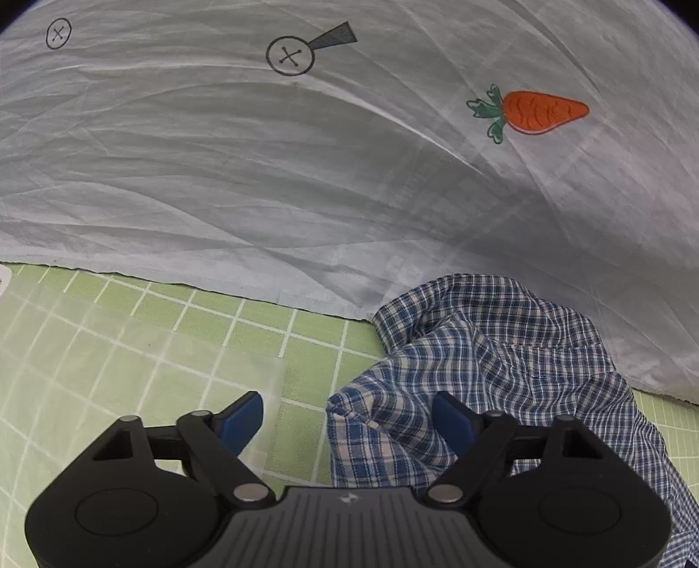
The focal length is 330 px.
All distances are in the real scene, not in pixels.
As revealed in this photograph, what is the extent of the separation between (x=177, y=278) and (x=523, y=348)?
273 millimetres

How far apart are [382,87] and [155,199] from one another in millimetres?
176

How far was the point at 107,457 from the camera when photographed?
0.06 meters

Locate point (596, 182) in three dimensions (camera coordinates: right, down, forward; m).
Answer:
(0.157, -0.071, 0.162)

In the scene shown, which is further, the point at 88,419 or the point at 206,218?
the point at 206,218

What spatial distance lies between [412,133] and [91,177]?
0.781 ft

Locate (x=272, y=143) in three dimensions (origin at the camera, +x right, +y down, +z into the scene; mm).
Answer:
(-48, -90, 193)

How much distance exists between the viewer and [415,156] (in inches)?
7.45

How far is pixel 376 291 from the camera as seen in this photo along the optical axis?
24.7 cm

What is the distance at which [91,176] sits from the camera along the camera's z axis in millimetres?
192

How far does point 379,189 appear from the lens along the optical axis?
0.21m

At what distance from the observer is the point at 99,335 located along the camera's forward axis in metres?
0.18

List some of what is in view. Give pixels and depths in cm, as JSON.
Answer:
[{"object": "grey printed sheet", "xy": [305, 174], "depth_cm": 20.8}, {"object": "translucent sheet", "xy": [163, 364], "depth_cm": 18.2}]

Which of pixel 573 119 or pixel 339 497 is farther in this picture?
pixel 573 119

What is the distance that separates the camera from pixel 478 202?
201 mm

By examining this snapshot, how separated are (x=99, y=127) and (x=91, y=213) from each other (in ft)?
0.24

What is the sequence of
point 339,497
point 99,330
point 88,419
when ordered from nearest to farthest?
1. point 339,497
2. point 88,419
3. point 99,330

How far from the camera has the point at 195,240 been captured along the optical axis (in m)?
0.23
